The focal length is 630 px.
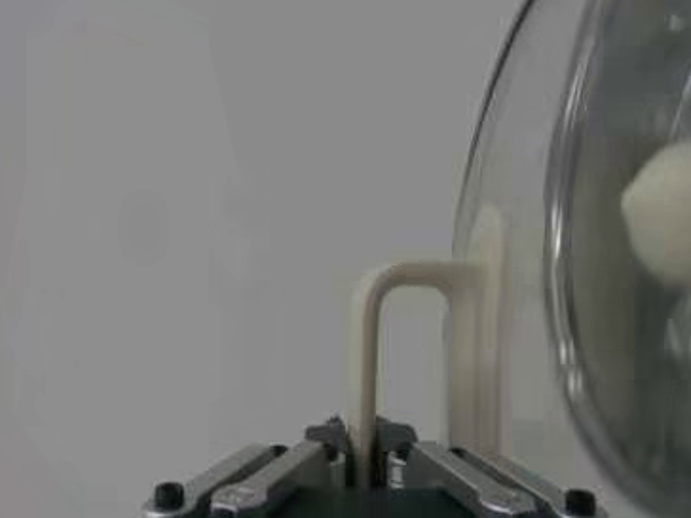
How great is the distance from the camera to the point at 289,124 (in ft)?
1.88

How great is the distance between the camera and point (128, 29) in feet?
1.90

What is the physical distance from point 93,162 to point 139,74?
90 mm

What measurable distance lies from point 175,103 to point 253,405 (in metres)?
0.28

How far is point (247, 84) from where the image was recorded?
577 millimetres

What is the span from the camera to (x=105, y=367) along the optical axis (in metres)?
0.55

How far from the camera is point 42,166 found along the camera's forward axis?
56.5cm

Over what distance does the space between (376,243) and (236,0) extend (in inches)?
10.25

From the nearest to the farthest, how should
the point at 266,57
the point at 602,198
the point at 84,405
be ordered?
the point at 602,198
the point at 84,405
the point at 266,57

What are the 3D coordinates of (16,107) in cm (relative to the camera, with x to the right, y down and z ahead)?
(-30.2, -13.9, 57.0)

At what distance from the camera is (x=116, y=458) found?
0.53 m

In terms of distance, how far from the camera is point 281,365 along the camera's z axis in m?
0.55

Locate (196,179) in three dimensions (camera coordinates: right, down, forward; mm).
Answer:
(-135, -71, 565)

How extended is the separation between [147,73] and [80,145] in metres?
0.09

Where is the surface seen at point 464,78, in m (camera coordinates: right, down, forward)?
(0.109, -0.165, 0.585)

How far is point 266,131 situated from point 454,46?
19.1 centimetres

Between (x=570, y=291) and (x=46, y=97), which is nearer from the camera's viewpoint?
(x=570, y=291)

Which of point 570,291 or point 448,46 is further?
point 448,46

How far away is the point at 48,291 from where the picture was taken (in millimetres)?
553

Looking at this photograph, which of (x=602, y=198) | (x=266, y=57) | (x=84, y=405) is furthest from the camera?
(x=266, y=57)

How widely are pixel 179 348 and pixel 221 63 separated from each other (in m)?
0.26

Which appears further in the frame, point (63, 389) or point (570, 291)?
point (63, 389)

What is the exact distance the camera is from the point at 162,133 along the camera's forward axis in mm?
570
